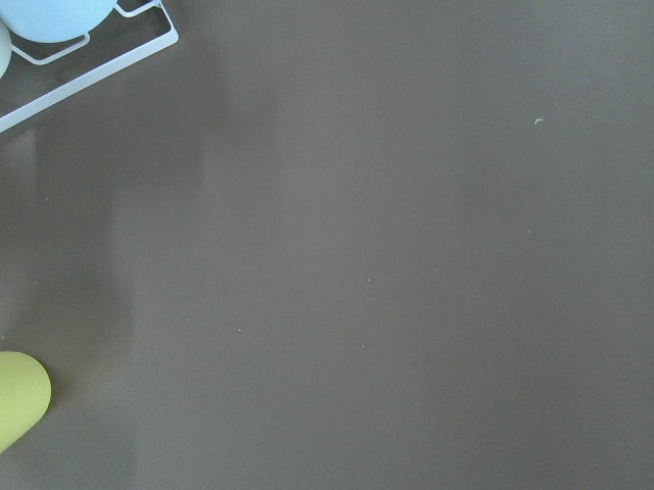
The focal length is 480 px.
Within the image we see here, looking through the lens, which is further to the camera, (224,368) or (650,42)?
(650,42)

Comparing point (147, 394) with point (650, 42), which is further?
point (650, 42)

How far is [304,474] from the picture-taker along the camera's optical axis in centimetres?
34.3

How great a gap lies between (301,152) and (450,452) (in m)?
0.246

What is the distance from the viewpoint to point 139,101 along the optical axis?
354 mm

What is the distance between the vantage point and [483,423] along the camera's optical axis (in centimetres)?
34.9

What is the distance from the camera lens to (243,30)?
1.180 ft

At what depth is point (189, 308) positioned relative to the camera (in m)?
0.347

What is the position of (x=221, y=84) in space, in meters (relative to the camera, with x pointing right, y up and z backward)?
(-0.080, 0.123, -0.357)

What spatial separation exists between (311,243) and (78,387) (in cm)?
19.7

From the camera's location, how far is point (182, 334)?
34.6 centimetres

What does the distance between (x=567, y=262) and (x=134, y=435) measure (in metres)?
0.343

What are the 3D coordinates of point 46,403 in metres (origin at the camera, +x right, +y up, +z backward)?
(-0.198, -0.110, -0.334)

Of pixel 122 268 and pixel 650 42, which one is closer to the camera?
pixel 122 268

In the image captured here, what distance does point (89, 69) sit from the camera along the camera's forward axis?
351 millimetres

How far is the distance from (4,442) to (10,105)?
235 millimetres

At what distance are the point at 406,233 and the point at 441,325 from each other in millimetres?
73

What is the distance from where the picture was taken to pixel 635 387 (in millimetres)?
354

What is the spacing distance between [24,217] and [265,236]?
0.176 meters

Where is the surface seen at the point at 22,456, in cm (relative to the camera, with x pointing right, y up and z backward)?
(-21.8, -15.0, -33.7)

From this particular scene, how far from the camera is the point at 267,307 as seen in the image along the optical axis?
0.349 metres
